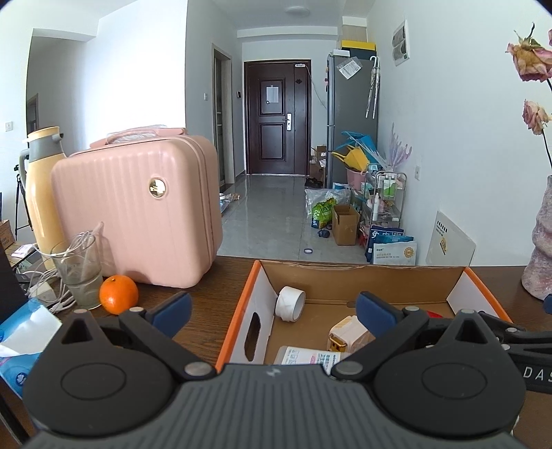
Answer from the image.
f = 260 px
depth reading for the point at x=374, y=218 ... 6.2 ft
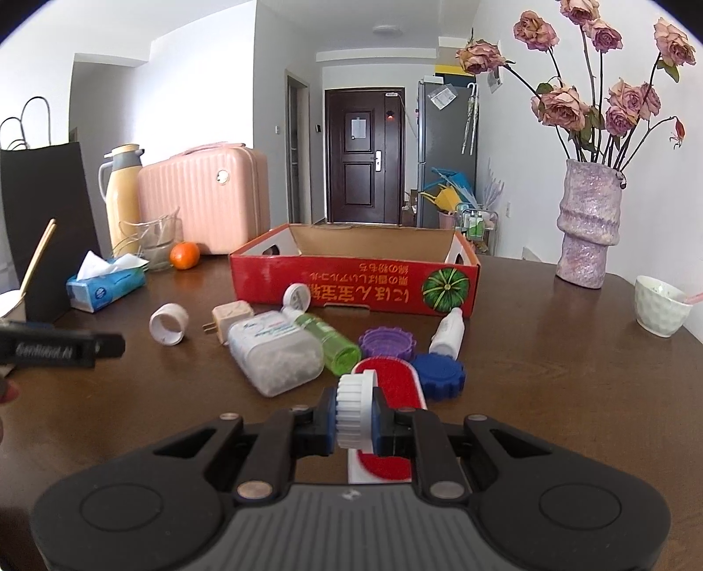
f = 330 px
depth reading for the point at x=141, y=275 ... 1.7 ft
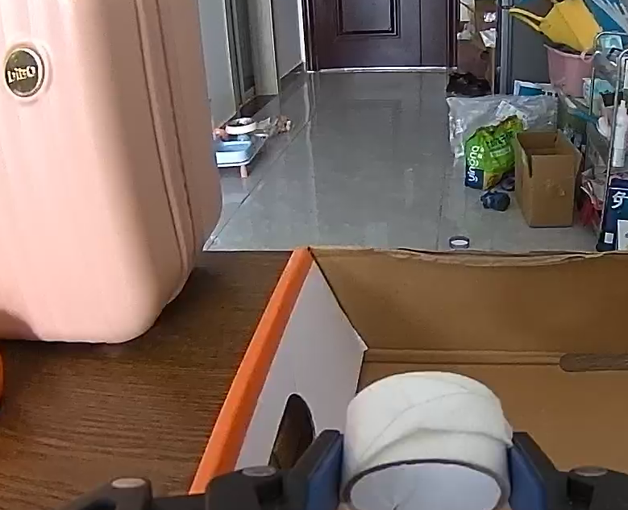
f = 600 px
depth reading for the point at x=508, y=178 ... 7.6 ft
